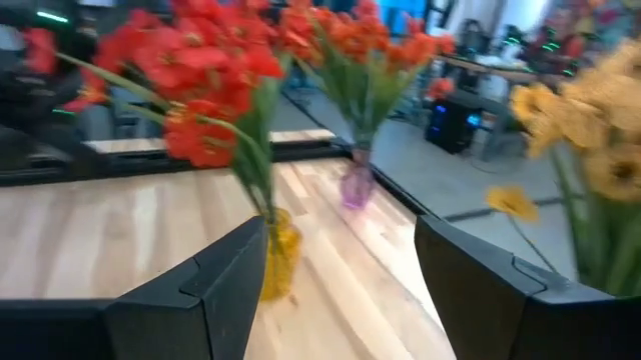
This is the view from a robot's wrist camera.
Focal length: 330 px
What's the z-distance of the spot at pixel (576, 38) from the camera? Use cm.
The spot at pixel (576, 38) sits about 318.8cm away.
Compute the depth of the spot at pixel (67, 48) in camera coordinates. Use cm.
Roughly 36.0cm from the viewpoint.
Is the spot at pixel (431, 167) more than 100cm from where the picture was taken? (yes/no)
Yes
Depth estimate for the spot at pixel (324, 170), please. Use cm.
Somewhere near 70.8cm.
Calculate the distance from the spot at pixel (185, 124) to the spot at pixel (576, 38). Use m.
Just about 4.199m.
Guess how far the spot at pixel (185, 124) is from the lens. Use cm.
Its depth is about 22.6cm.
